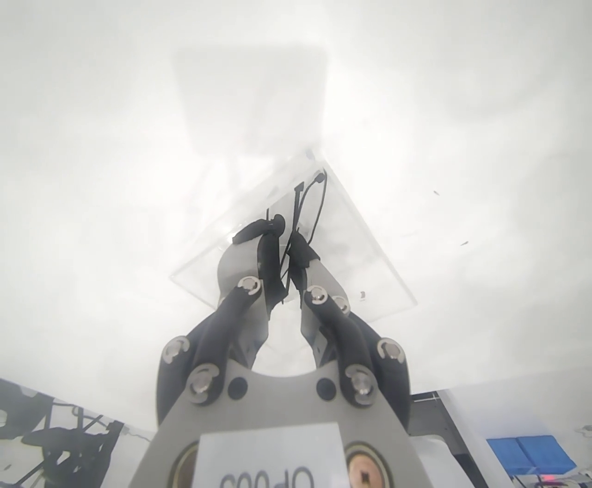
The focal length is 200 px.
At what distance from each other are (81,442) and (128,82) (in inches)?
104.23

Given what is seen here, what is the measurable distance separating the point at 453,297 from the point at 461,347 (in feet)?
0.262

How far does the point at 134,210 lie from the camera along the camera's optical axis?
136 millimetres

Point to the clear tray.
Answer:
[370, 263]

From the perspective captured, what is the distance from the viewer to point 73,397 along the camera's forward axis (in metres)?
0.310

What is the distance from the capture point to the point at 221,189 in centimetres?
12.5

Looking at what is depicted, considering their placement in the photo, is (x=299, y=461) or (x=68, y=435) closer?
(x=299, y=461)

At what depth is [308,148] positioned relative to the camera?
0.363 ft

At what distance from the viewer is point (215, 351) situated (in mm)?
69

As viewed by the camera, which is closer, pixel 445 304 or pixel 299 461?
pixel 299 461

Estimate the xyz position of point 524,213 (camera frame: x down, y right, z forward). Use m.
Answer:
(-0.018, 0.146, 0.126)

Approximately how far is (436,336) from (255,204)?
209 mm

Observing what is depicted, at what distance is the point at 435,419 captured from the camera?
375 millimetres

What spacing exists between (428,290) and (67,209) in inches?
10.51

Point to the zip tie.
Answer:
(297, 207)

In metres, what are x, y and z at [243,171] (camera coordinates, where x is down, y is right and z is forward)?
(-0.041, -0.023, 0.119)

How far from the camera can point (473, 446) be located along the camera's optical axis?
314 mm

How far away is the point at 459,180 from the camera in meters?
0.117

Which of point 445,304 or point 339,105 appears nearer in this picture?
point 339,105
